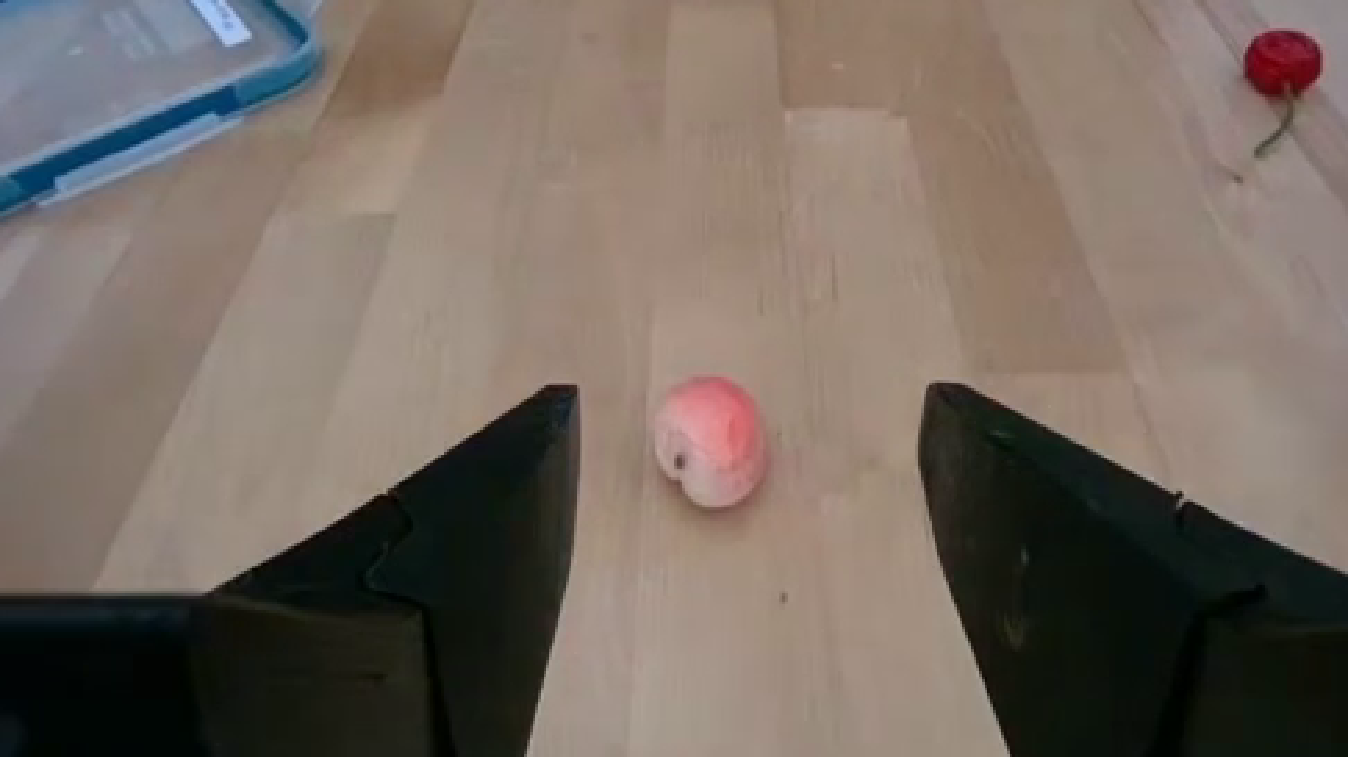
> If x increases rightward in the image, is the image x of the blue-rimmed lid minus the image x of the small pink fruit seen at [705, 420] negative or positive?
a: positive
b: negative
b: negative
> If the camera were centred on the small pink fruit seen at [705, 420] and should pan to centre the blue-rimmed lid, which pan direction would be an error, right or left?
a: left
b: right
b: right
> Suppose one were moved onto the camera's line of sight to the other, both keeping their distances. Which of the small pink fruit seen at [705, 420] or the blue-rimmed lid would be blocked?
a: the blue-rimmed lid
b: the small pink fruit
a: the blue-rimmed lid
